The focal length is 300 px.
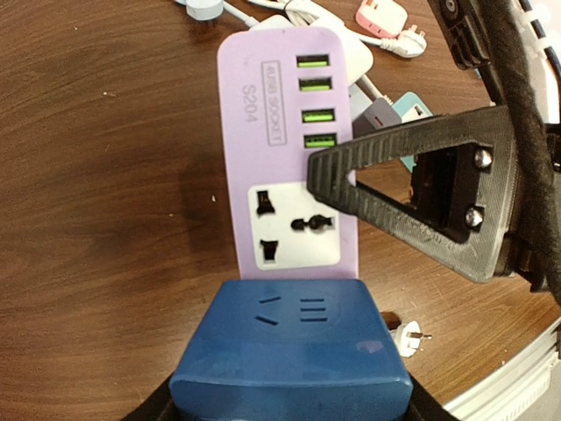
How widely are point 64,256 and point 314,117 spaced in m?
0.244

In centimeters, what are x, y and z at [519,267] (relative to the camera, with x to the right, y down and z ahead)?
(8.7, 1.8, 8.7)

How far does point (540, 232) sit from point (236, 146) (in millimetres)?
117

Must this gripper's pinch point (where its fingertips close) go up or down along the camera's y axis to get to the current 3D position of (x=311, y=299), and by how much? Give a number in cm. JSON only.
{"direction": "up", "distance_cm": 2.5}

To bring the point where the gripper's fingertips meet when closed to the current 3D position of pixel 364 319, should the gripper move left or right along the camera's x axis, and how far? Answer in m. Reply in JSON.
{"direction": "right", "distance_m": 0.022}

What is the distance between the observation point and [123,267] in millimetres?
222

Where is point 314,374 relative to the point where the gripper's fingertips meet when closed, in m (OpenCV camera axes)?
(0.005, -0.017, -0.031)

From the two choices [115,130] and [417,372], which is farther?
[417,372]

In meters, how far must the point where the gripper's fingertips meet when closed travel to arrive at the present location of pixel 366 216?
0.062

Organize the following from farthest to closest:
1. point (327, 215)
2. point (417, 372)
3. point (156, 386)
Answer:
point (417, 372), point (156, 386), point (327, 215)

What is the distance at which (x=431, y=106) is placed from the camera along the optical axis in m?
0.303

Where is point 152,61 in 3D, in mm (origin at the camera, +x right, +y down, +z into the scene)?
(-132, -154, 240)

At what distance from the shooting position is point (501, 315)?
305mm

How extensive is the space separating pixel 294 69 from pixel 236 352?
3.80 inches

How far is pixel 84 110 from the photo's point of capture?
0.729 feet

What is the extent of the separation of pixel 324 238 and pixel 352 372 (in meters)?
0.061

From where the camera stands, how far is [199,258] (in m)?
0.236

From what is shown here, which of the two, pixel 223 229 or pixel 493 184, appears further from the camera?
pixel 223 229

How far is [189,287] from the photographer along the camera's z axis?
23.3 cm

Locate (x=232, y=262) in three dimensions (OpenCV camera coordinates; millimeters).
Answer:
(-46, 36, 242)

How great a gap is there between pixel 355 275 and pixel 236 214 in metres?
0.055

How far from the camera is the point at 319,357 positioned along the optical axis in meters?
0.068

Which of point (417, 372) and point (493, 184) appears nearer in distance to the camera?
point (493, 184)

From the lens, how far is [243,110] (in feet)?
0.344

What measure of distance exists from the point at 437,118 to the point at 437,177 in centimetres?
3.8

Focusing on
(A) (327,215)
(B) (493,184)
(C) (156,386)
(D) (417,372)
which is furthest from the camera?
(D) (417,372)

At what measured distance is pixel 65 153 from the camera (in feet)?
0.708
